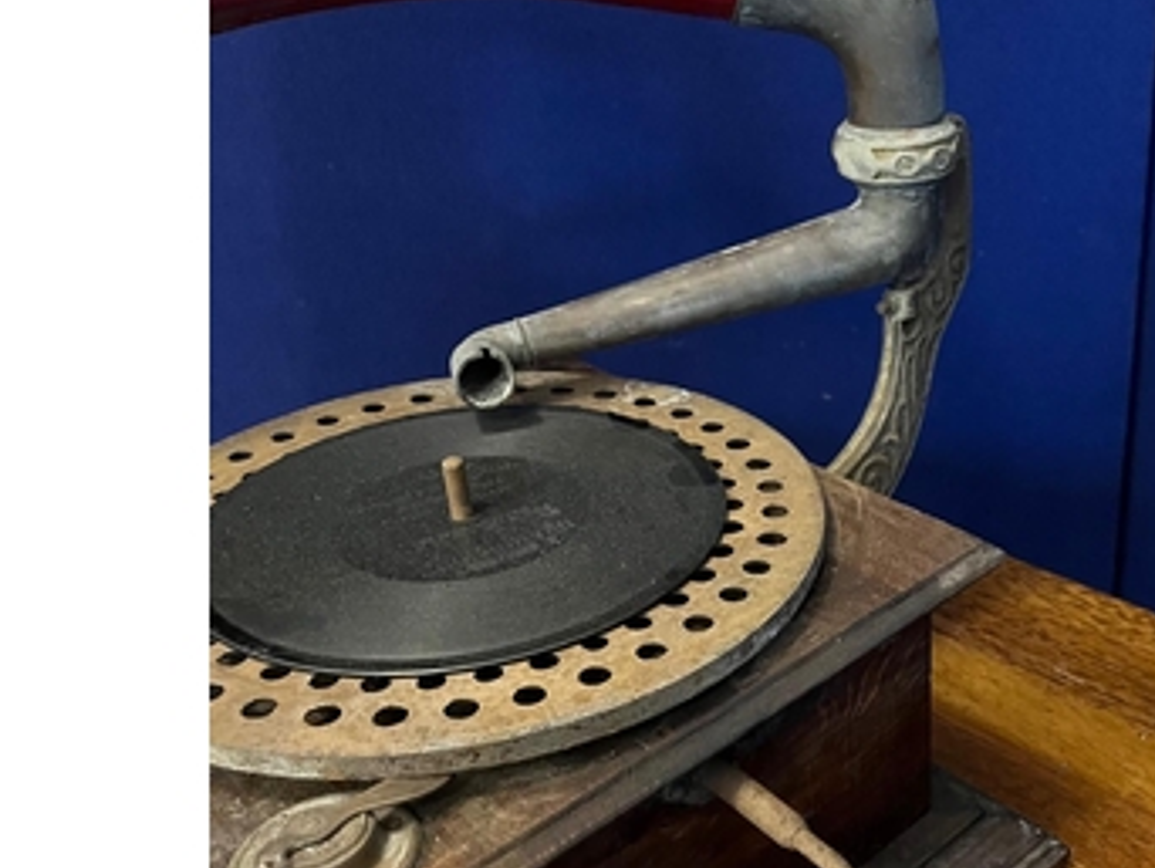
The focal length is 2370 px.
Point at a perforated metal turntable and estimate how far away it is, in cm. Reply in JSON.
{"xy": [494, 585], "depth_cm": 86.0}
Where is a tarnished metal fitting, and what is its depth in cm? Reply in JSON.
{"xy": [896, 153], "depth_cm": 95.5}
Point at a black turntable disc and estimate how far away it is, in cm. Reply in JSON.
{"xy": [447, 575], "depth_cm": 86.8}
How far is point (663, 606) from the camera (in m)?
0.857
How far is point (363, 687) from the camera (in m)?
0.822
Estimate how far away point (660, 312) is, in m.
0.973
